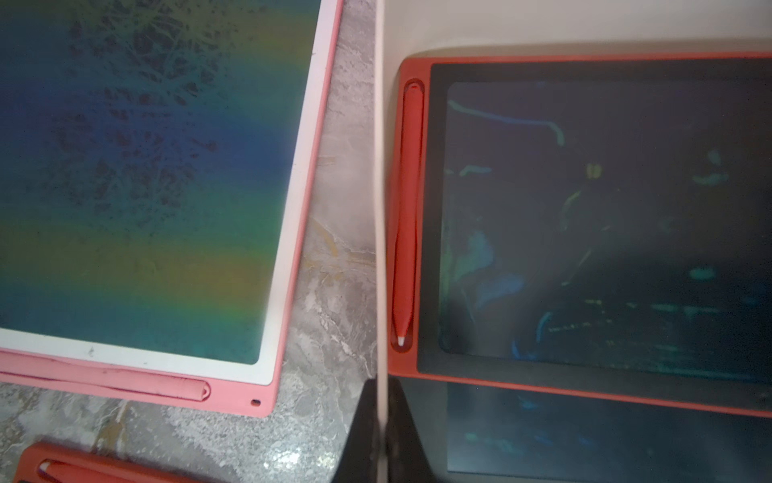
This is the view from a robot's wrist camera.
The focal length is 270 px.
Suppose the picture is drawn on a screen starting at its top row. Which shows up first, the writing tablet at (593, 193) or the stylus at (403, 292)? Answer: the writing tablet
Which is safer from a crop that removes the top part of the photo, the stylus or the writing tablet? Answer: the stylus
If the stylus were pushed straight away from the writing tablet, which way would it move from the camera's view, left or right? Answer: left
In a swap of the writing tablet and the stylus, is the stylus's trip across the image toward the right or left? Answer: right
